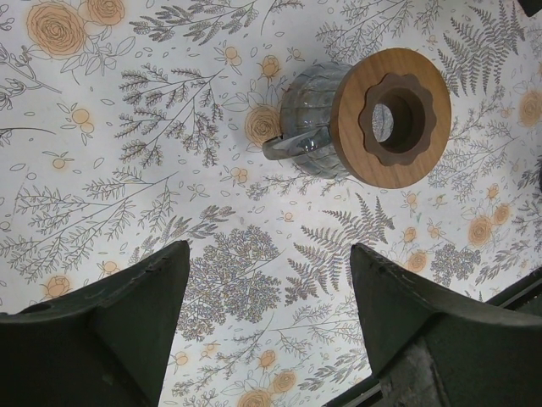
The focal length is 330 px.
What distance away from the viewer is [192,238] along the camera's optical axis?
31.5 centimetres

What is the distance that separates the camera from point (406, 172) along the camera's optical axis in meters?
0.249

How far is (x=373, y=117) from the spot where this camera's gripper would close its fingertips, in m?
0.159

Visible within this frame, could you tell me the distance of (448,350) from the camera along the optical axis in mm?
66

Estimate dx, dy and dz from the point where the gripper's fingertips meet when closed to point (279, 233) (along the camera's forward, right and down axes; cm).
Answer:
(19.3, 0.9, 0.9)

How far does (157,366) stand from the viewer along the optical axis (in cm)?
10.9

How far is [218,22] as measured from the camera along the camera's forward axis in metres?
0.289

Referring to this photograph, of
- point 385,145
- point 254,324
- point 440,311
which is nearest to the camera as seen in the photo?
point 440,311

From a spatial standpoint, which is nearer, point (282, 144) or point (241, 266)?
point (282, 144)

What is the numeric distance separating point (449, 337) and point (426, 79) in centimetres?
22.5

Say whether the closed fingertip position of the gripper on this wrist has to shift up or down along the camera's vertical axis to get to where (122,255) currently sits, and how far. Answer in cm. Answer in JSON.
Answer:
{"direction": "down", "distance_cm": 2.5}

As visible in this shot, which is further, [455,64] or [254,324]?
[455,64]

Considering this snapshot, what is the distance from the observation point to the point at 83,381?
0.068m

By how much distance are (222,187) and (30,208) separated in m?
0.159

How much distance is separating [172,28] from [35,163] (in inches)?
6.23

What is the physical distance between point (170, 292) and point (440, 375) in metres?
0.091

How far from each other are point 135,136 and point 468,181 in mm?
390

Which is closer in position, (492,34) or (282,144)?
(282,144)

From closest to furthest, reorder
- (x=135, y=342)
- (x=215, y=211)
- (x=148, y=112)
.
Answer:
1. (x=135, y=342)
2. (x=148, y=112)
3. (x=215, y=211)

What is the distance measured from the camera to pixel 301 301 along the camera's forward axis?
0.365 meters

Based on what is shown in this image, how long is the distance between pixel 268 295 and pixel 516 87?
40.2cm

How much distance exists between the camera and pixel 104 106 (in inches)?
10.71

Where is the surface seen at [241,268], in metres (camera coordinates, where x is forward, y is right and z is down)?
(0.336, -0.031, 0.063)

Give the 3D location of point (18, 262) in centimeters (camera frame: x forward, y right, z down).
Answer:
(27.1, -21.1, 4.6)

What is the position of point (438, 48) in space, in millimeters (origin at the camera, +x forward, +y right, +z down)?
(367, 186, -177)

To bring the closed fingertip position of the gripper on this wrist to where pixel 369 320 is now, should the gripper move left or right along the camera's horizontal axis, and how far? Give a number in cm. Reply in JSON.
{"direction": "right", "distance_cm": 3.7}

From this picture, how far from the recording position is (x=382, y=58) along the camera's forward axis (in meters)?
0.227
